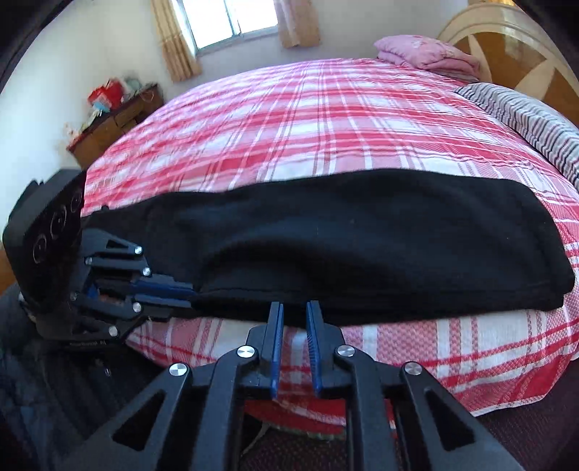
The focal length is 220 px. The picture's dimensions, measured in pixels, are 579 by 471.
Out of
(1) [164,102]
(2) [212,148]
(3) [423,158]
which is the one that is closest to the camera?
(3) [423,158]

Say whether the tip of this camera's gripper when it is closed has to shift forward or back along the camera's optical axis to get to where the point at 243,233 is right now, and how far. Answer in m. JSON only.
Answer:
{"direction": "forward", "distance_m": 0.041}

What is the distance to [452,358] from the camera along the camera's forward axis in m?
0.08

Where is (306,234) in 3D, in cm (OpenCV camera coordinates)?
(1.0, -0.9, 14.2)

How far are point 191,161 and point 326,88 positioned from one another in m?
0.43

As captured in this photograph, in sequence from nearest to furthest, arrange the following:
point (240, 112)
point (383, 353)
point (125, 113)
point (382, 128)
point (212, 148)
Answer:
point (383, 353) < point (382, 128) < point (212, 148) < point (240, 112) < point (125, 113)

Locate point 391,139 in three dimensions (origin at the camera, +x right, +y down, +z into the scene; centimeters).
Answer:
(13.5, -14.8, 25.2)

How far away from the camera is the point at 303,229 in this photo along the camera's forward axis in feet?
0.48

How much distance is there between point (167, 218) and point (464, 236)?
293 mm

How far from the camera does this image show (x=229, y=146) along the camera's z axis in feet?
1.15

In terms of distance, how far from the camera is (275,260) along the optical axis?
14.6 centimetres

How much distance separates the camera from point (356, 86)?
0.48 m

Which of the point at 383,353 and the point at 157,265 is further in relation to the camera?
the point at 157,265

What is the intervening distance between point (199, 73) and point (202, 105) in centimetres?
180.9

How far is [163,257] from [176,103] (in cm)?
119.6

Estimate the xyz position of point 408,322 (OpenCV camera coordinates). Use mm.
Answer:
(58, 37, 95)

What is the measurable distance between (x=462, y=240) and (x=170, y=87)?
2976 millimetres

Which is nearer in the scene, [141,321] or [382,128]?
[141,321]

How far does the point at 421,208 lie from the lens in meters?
0.13

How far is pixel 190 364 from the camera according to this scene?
137mm

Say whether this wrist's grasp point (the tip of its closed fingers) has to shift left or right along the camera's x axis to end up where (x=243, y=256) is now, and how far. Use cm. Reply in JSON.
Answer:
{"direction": "left", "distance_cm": 3.5}

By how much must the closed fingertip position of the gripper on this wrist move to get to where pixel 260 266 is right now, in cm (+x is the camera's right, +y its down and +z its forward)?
(-2.2, -2.4, 2.0)

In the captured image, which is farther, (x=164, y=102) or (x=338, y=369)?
(x=164, y=102)

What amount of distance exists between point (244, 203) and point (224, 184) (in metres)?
0.08

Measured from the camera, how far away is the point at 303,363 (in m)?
0.11

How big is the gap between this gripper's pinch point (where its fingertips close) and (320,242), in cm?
4.4

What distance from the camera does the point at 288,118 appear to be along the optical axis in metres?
0.38
